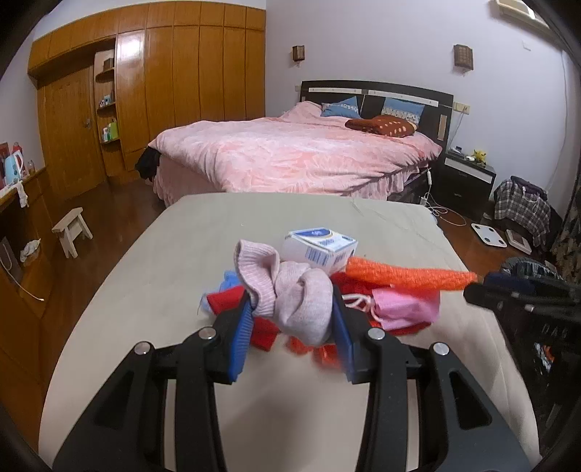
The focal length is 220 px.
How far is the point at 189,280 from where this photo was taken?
0.864 ft

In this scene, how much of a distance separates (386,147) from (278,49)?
115.08 inches

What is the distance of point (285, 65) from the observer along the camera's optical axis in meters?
2.581

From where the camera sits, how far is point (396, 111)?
67.05 inches

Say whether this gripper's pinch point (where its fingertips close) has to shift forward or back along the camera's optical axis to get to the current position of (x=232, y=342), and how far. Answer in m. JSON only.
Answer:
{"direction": "back", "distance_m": 0.056}

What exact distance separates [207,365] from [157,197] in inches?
88.03

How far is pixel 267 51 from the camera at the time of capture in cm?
265.6

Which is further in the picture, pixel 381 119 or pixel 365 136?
pixel 381 119

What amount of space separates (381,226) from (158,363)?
1.237 ft

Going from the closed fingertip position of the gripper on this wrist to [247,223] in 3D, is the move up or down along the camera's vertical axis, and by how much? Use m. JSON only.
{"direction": "up", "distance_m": 0.059}

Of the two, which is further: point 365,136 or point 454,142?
point 454,142

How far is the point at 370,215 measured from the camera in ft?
1.318

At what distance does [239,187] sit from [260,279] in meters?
0.499

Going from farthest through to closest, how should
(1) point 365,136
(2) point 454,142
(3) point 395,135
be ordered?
(2) point 454,142, (3) point 395,135, (1) point 365,136

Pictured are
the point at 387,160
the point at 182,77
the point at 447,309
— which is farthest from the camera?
the point at 182,77

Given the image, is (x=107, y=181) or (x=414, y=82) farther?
(x=107, y=181)

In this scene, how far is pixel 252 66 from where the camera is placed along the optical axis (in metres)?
2.700

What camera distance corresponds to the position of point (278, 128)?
1.380 m

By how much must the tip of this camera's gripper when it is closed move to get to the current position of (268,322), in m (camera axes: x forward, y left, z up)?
(0.058, 0.021, -0.040)

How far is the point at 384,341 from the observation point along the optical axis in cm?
7.1

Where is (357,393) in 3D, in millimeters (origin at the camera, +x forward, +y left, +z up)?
(150, -56, -132)

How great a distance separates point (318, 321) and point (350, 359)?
2.7 centimetres

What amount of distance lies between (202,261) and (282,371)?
18.9 cm

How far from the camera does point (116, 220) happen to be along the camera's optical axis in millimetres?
1497

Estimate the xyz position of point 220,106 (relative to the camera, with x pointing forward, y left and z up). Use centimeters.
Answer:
(273.8, 104.0, 191.8)

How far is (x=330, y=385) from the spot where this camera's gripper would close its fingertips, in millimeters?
101

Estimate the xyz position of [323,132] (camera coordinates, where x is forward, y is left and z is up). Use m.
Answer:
(1.252, -0.195, 0.649)
